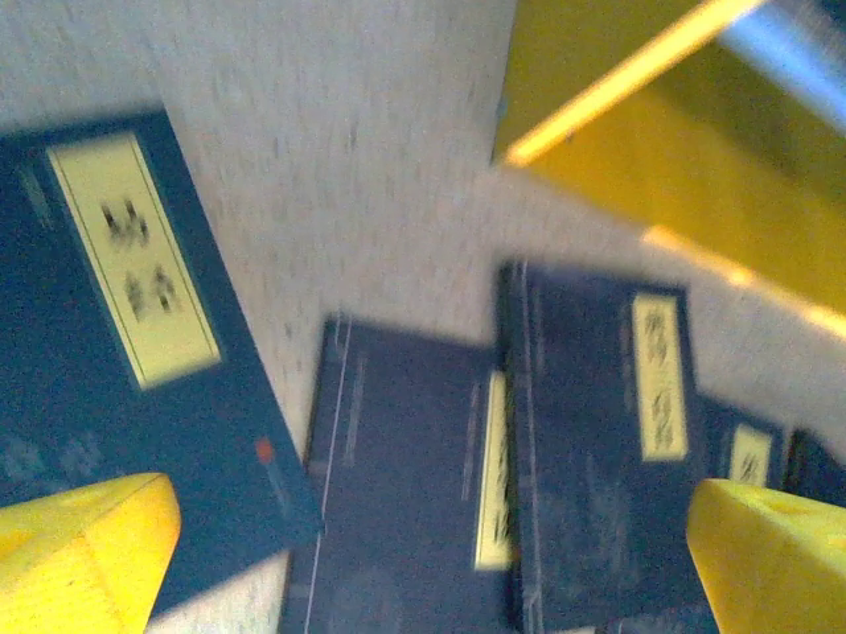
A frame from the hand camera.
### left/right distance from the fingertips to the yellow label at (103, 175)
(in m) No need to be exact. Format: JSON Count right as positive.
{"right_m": -0.12}

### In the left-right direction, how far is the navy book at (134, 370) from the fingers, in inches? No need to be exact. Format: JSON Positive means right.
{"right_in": -4}

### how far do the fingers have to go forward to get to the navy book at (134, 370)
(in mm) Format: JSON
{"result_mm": 90}

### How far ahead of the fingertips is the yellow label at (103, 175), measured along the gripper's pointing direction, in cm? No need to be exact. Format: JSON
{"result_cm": 13}

